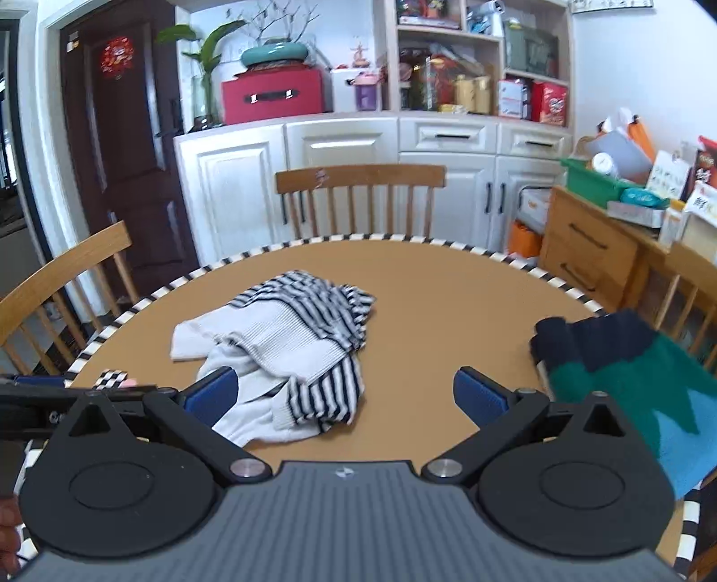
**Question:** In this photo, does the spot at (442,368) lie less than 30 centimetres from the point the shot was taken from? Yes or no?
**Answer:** No

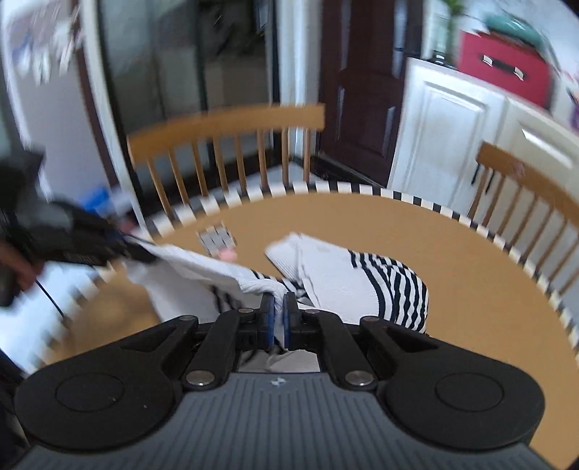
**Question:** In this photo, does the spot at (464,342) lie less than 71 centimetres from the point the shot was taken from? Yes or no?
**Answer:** Yes

